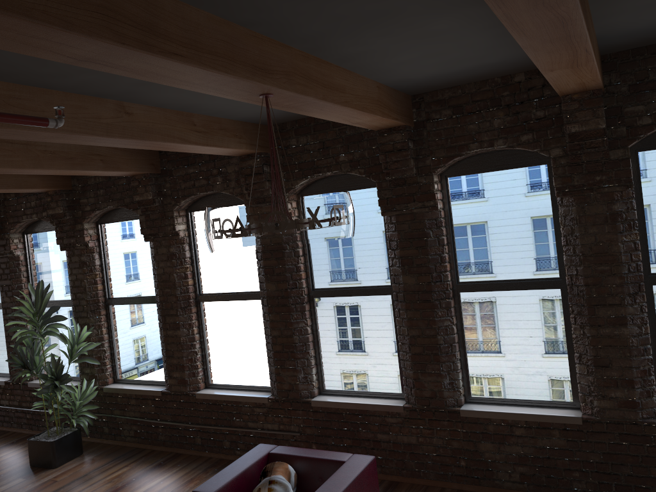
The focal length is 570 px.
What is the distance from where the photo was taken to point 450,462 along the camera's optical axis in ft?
16.1

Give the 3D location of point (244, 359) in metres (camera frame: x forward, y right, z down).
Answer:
(6.10, -0.90, 1.50)

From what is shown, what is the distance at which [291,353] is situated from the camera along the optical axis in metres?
5.60

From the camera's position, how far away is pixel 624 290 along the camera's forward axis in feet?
13.8

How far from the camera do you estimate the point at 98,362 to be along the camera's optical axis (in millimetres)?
6616

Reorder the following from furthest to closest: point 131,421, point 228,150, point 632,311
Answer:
point 131,421 → point 228,150 → point 632,311

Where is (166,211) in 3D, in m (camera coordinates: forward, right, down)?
(6.23, -1.77, -0.10)

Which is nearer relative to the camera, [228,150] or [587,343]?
[587,343]

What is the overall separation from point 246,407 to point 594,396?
3.33 meters

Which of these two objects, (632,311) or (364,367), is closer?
(632,311)

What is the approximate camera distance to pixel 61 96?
11.5 feet

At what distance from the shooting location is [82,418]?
6631mm

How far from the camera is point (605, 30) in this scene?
138 inches

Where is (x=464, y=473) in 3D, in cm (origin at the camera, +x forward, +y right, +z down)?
(484, 116, 217)

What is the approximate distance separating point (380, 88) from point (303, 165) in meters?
1.38

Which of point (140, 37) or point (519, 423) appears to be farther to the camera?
point (519, 423)

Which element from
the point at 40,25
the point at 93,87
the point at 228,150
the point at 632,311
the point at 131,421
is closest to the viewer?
the point at 40,25

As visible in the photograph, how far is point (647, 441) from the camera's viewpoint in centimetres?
418

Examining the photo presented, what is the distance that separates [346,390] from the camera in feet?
18.1

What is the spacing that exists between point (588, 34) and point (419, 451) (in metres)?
3.81

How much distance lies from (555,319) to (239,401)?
3.25 metres

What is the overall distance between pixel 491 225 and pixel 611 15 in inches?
79.6

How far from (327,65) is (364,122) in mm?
911
